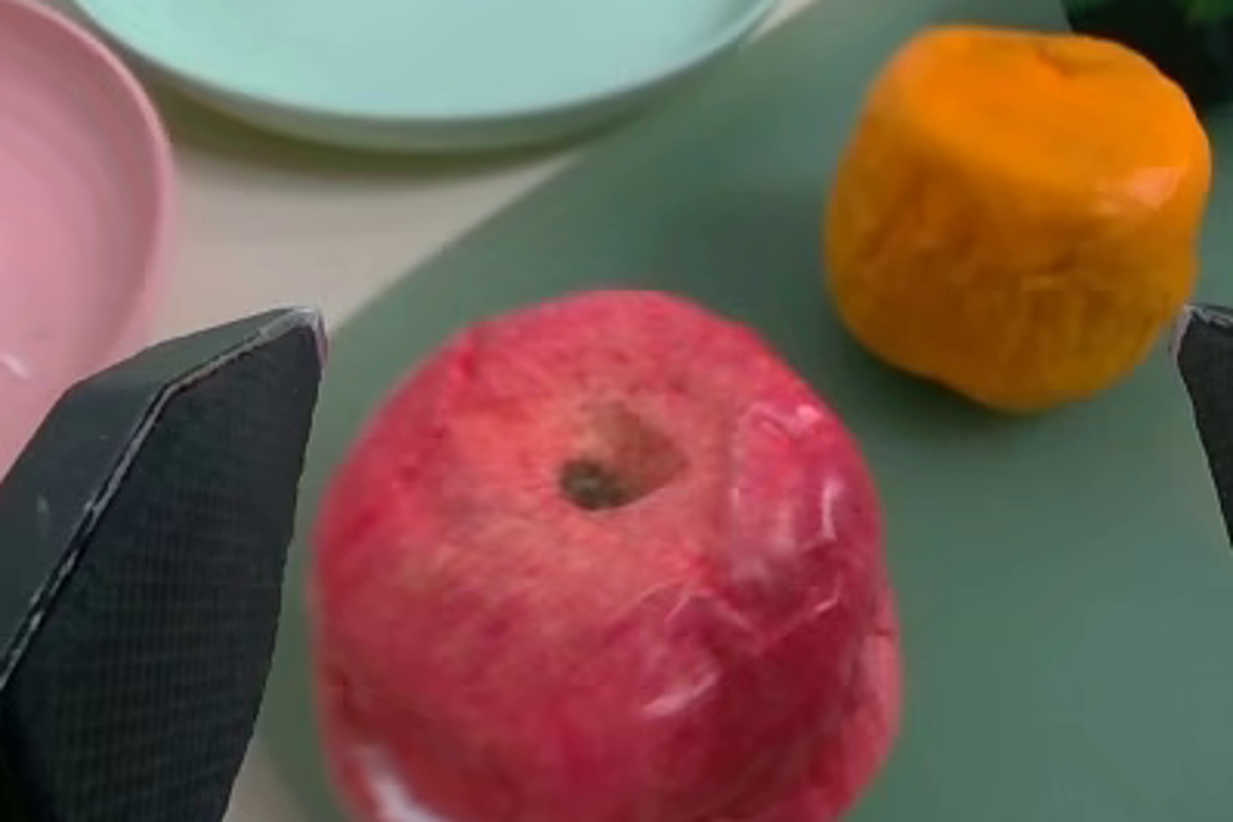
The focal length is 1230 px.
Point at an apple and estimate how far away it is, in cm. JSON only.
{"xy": [594, 647], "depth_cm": 12.2}
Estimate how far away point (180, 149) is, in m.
0.269
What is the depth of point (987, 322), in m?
0.204
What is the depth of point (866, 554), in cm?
13.8
